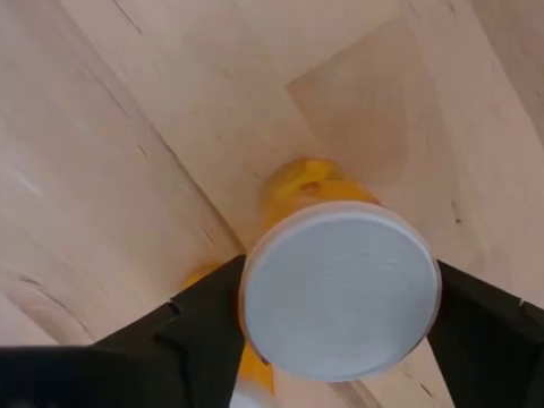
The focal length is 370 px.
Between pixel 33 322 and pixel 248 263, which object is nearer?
pixel 248 263

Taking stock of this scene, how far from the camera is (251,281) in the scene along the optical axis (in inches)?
3.07

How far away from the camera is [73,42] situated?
0.411 feet

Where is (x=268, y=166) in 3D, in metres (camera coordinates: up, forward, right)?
(0.014, 0.139, -0.001)

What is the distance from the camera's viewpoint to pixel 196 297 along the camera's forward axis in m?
0.077

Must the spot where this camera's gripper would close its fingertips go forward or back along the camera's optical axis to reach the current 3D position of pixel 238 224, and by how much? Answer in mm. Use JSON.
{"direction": "forward", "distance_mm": 40}

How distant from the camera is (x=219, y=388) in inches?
3.04

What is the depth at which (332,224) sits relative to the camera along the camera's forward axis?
0.247ft

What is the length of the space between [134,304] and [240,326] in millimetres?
88

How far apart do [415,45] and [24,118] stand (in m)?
0.138

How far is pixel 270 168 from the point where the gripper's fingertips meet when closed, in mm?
50

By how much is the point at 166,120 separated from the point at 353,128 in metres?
0.067

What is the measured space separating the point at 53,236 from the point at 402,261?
133 mm

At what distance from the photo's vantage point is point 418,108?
13.2 centimetres

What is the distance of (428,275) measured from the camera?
0.257 ft

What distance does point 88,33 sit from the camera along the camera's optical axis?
124mm

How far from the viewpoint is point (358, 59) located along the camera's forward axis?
12.6cm

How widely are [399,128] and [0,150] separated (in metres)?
0.144

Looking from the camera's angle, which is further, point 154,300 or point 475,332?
point 154,300

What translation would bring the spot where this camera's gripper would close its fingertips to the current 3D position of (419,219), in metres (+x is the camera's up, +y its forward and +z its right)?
(0.013, 0.039, 0.041)

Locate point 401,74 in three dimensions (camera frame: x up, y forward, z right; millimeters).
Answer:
(47, 128, 47)

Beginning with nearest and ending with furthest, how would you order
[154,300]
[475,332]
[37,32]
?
[475,332] → [37,32] → [154,300]

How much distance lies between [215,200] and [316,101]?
0.053 m

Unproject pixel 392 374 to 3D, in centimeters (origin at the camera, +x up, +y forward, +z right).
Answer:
(-8.4, 17.4, 5.9)

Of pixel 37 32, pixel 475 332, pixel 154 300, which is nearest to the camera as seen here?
pixel 475 332

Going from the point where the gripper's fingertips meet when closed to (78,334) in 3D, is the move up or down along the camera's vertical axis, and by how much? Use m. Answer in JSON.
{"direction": "down", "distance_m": 0.037}

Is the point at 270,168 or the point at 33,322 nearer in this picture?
the point at 270,168
